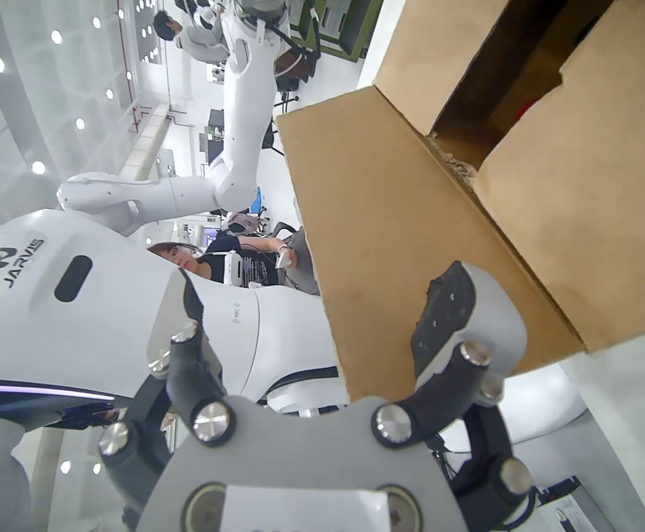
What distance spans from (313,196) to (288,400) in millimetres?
358

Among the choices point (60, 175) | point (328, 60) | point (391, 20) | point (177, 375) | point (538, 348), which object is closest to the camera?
point (177, 375)

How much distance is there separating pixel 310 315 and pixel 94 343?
0.328m

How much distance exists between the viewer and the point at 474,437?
69 millimetres

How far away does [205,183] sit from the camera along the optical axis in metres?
0.557

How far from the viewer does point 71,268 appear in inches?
11.28

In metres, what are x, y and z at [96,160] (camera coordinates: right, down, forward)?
(-4.481, -1.940, 4.585)

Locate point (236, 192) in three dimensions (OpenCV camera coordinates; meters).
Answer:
(-0.190, -0.150, 0.564)

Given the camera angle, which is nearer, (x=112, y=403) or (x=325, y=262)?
(x=325, y=262)

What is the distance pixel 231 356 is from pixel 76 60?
6313 millimetres

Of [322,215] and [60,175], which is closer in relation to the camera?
[322,215]

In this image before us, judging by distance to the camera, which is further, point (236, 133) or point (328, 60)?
point (328, 60)

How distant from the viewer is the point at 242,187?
560 millimetres

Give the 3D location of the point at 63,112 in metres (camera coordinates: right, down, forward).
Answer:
(-4.295, -2.437, 3.631)

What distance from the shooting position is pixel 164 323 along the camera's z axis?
8.8 centimetres

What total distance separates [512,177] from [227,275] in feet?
3.330

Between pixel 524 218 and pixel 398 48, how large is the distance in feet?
0.672

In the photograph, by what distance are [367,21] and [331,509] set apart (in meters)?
2.005

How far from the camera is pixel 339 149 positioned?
213 millimetres

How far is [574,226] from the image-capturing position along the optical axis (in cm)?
10.3

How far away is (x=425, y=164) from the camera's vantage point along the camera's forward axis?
187 mm

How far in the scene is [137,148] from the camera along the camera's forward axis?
5.255m

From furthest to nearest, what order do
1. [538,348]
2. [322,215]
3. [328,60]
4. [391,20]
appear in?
[328,60], [391,20], [322,215], [538,348]
